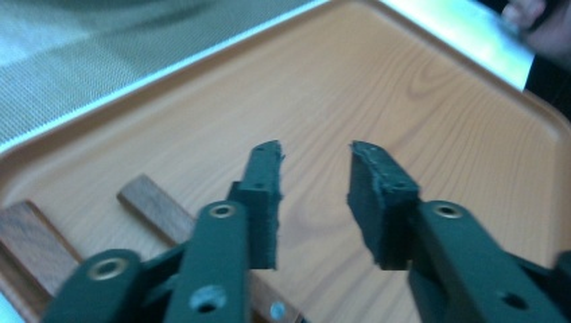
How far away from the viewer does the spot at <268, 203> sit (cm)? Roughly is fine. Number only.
8
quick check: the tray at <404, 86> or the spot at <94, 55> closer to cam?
spot at <94, 55>
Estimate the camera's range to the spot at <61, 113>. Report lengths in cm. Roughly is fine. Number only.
16
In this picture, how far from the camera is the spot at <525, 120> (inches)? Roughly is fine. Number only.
11
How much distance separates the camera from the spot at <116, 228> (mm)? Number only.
133
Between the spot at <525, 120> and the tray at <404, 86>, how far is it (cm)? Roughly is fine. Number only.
13
